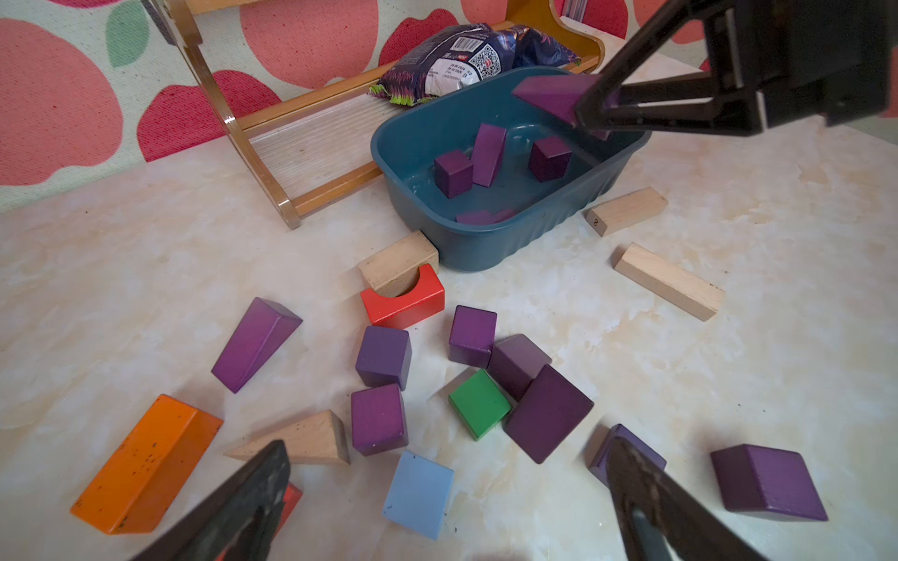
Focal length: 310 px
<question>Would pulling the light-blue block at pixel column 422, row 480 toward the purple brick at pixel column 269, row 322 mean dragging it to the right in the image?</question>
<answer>no</answer>
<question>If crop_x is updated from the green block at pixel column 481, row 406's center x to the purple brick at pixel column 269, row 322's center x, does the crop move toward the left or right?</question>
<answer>left</answer>
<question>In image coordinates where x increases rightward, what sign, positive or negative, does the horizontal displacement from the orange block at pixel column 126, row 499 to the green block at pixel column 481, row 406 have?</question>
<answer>positive</answer>
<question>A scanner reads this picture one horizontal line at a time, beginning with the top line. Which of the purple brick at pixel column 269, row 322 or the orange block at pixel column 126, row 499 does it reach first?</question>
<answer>the purple brick</answer>
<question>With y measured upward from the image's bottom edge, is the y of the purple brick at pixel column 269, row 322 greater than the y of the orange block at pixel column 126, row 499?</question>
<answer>yes</answer>
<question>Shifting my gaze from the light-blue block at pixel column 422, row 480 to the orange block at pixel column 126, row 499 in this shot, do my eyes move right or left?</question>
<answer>left</answer>
